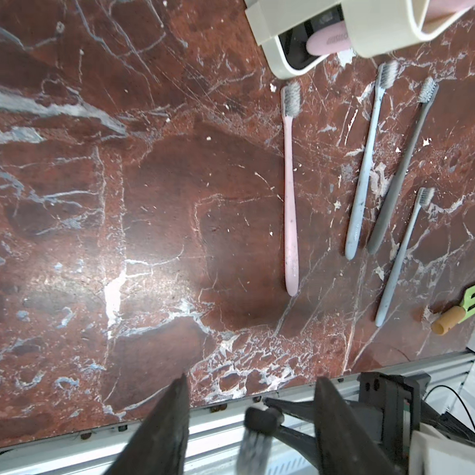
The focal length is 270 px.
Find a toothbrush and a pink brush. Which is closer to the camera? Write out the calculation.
Toothbrush: pixel (387, 71), depth ≈ 24.6 cm
Pink brush: pixel (291, 91), depth ≈ 20.6 cm
Depths: 20.6 < 24.6
Closer: pink brush
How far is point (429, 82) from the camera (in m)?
0.283
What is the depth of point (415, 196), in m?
0.342
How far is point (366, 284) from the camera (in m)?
0.349
